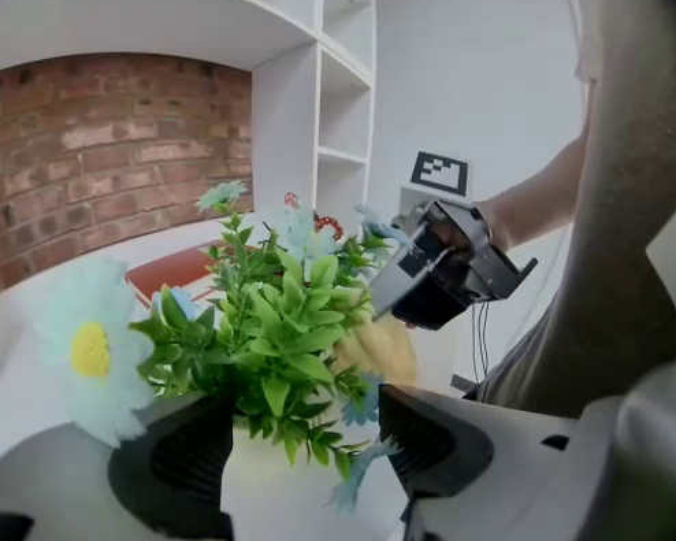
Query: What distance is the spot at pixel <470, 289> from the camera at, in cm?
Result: Roughly 17.5 cm.
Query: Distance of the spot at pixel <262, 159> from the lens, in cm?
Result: It's roughly 51.8 cm from the lens.
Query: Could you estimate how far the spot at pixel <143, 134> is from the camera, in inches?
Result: 12.5 in or so.
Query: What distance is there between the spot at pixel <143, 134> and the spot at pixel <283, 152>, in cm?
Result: That's roughly 35.8 cm.
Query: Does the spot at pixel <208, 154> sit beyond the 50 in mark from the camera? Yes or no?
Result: No.
